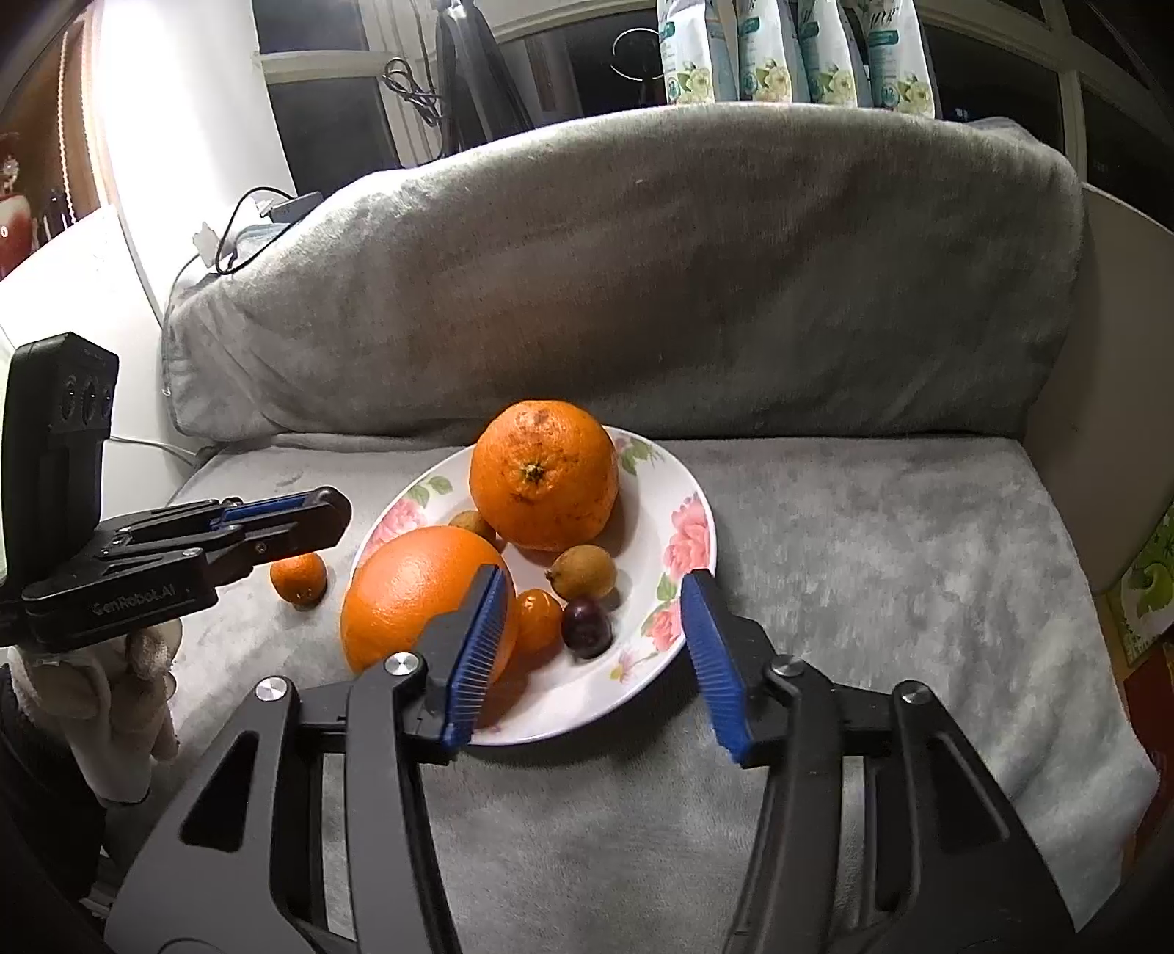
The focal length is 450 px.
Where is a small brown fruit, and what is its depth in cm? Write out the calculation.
Pixel: (585, 571)
Opposite edges: (546, 574), (615, 570)
Size in the image = √((615 − 546)² + (574 − 570)²) = 69 px
Actual size ≈ 3.0 cm
Depth = focal length × actual size ÷ size in the image = 450 × 3.0 ÷ 69 = 19.6 cm
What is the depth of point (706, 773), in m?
0.13
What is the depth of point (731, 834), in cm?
10.9
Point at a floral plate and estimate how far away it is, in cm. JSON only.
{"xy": [658, 534], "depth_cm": 20.4}
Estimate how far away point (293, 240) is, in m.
0.24
